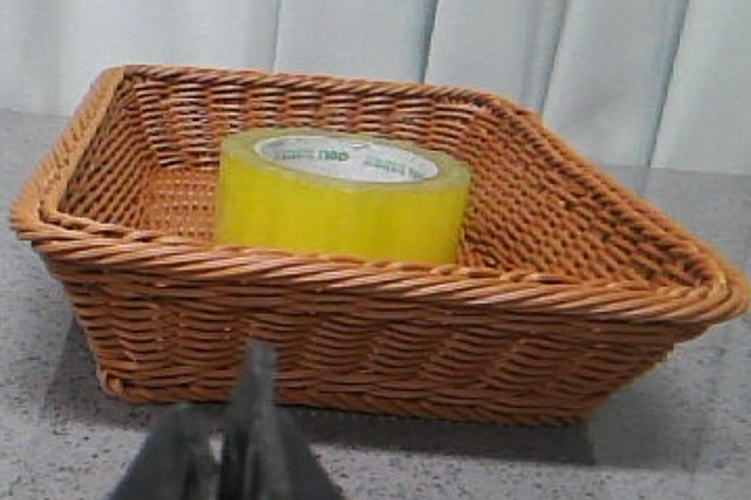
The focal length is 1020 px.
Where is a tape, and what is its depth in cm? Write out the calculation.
Position in the image: (300, 189)
Endpoints: (218, 181), (466, 207)
Apparent span = √((466 − 218)² + (207 − 181)²) = 249 px
Actual span ≈ 10.5 cm
Distance = focal length × actual span ÷ apparent span = 1020 × 10.5 ÷ 249 = 43.0 cm
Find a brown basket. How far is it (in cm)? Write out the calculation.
Position in the image: (574, 289)
Endpoints: (14, 227), (729, 265)
Apparent span = √((729 − 14)² + (265 − 227)²) = 716 px
Actual span ≈ 23.7 cm
Distance = focal length × actual span ÷ apparent span = 1020 × 23.7 ÷ 716 = 33.8 cm
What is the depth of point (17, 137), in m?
0.714
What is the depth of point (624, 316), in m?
0.311
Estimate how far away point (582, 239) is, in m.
0.434
